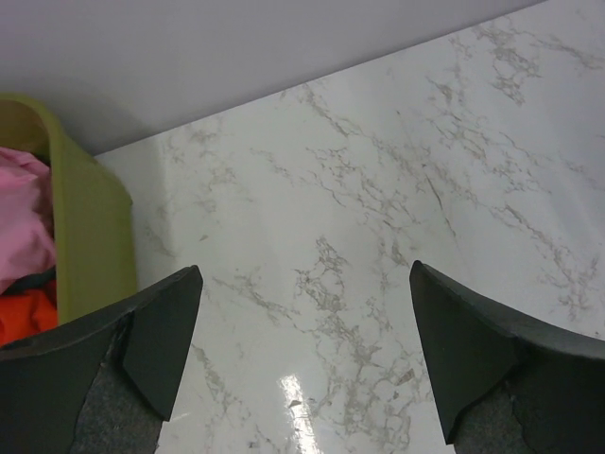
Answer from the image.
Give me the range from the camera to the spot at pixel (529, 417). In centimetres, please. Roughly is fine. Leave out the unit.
7
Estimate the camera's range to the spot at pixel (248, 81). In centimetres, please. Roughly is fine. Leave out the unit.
50
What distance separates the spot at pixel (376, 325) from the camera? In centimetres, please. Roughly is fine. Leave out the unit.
43
